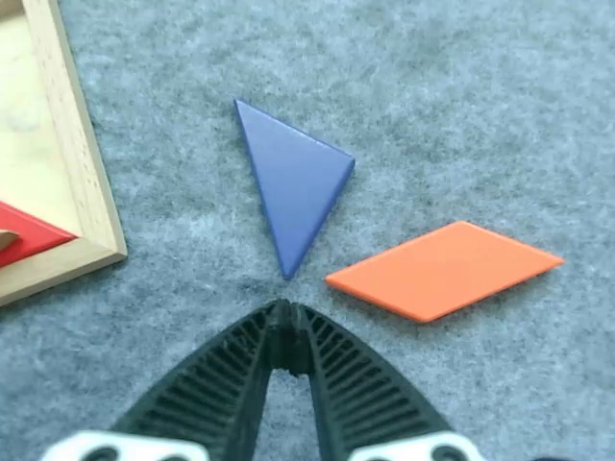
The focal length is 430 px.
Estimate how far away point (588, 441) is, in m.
0.131
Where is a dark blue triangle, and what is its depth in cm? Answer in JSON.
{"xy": [292, 181], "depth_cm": 14.3}
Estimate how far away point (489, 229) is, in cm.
14.6
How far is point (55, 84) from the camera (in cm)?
15.6
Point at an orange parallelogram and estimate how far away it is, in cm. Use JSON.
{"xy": [442, 268], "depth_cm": 13.5}
